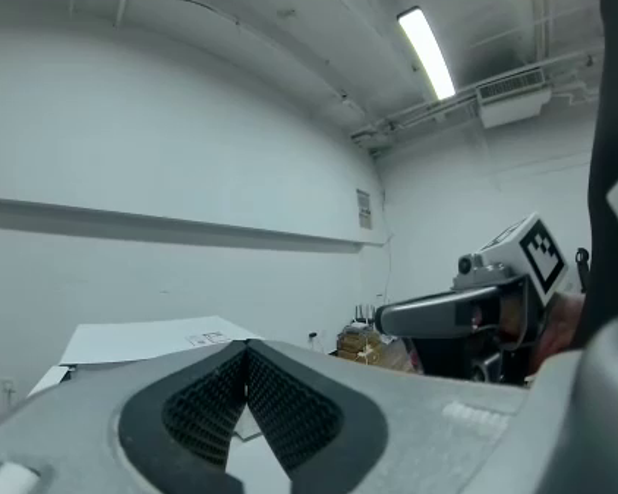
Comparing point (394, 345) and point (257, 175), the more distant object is point (394, 345).
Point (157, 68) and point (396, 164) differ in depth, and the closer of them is point (157, 68).
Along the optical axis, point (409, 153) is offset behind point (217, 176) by 1.95 m.
